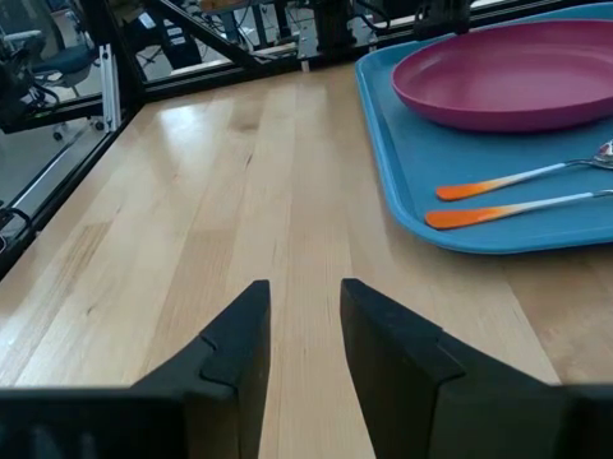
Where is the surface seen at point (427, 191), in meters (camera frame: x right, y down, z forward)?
(0.099, -0.031, 0.352)

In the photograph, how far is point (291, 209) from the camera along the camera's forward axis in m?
0.372

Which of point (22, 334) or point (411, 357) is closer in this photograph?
point (411, 357)

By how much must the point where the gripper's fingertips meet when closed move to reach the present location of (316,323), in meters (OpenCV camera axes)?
(0.004, 0.042, 0.158)

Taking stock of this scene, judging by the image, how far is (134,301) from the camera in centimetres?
31.3

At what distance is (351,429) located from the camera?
21.0 centimetres

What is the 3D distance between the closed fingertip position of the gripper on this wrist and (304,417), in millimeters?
136

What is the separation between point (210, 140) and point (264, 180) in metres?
0.151

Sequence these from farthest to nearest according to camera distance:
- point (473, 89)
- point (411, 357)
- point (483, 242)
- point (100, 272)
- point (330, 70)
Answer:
point (330, 70)
point (473, 89)
point (100, 272)
point (483, 242)
point (411, 357)

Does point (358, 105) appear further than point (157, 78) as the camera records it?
No

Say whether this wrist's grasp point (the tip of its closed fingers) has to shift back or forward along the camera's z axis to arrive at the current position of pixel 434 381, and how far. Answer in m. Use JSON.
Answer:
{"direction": "back", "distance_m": 0.048}

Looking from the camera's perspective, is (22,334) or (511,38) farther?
(511,38)

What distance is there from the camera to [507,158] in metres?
0.368

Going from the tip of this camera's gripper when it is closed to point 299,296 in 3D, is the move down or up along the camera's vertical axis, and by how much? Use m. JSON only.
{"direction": "down", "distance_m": 0.028}

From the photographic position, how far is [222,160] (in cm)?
47.9

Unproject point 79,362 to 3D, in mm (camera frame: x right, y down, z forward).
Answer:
(-157, 93, 273)

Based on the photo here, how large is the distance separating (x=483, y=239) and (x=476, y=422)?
23.5 centimetres

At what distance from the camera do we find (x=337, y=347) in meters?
0.250

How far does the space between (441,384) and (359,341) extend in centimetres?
3.3

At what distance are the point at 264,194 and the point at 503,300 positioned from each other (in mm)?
227

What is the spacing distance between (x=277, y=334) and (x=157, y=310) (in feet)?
0.325

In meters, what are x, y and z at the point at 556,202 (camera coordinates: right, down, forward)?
(0.175, -0.019, 0.305)

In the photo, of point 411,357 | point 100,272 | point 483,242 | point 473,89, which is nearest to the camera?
point 411,357

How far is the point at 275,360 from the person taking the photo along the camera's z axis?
0.249m

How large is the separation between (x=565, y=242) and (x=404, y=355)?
0.227m

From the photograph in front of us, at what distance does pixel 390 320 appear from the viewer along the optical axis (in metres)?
0.082

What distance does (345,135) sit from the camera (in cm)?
46.4
